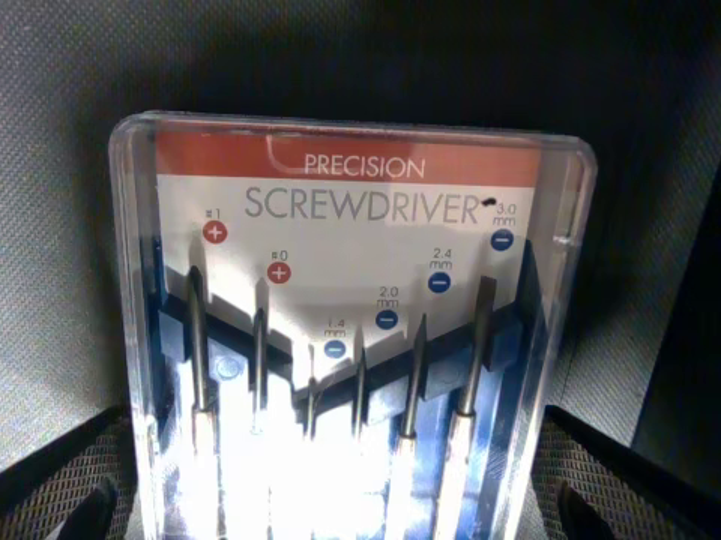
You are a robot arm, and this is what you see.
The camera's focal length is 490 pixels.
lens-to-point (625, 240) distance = 0.097 m
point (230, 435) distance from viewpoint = 0.096 m
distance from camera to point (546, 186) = 0.088 m
